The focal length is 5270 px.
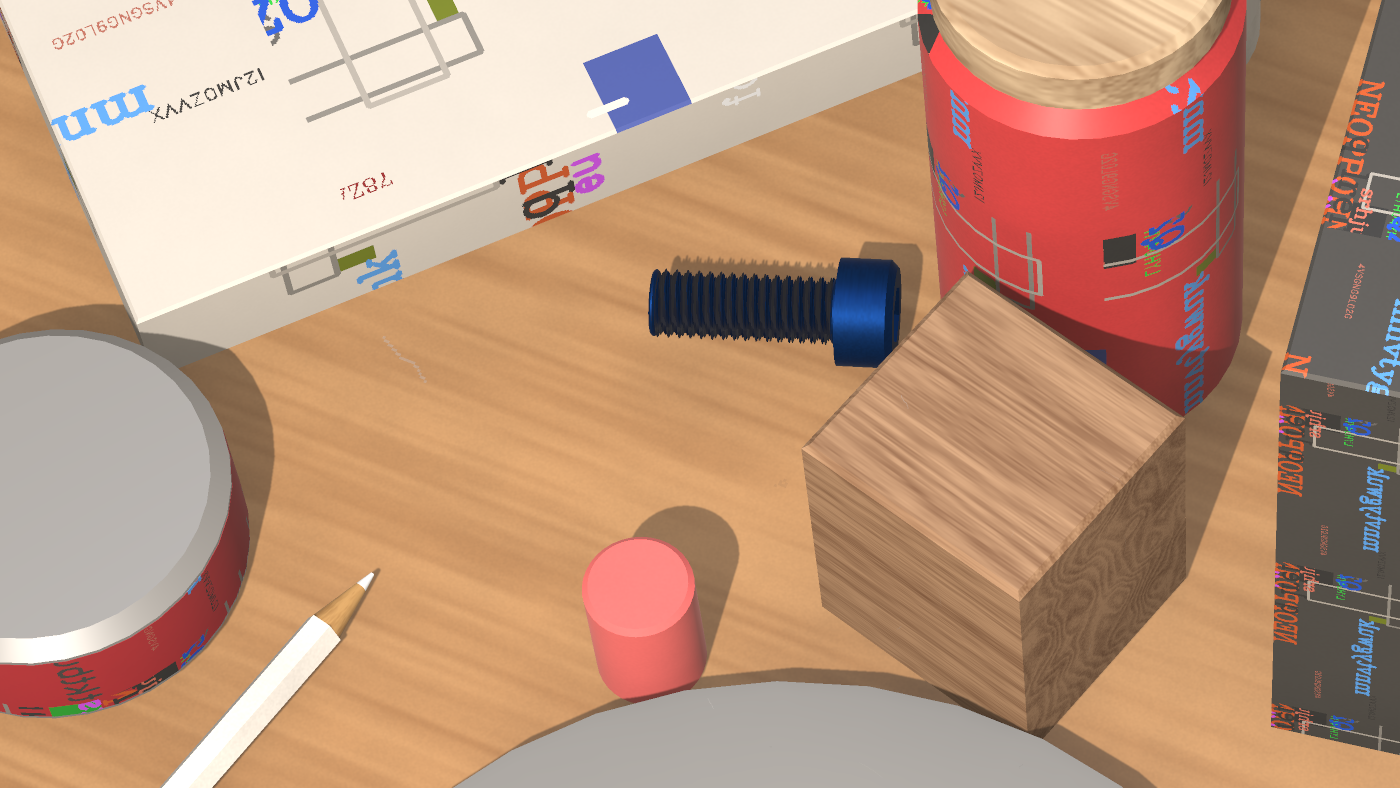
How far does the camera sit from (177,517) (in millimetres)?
1164

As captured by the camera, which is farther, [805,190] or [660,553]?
[805,190]

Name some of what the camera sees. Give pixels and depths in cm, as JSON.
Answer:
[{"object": "block", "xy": [998, 509], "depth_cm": 110.3}, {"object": "cylinder", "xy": [644, 619], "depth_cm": 114.1}]

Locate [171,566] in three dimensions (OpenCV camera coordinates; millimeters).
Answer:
(-116, 38, 1158)

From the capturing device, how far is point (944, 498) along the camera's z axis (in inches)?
43.51

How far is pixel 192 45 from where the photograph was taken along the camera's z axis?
4.062 feet

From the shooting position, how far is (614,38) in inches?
48.40

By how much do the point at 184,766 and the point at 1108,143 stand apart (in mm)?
252

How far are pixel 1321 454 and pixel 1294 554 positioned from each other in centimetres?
4.4

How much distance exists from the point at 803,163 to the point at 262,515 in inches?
6.02

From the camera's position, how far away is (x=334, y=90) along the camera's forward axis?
122.8cm

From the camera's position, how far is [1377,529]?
106.4 centimetres

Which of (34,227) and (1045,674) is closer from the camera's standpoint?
(1045,674)

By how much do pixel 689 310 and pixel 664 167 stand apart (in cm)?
4.9

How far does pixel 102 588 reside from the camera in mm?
1157

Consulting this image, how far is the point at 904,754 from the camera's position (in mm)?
1145

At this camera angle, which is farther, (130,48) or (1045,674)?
(130,48)

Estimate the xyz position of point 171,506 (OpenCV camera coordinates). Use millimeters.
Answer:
(-117, 25, 1166)
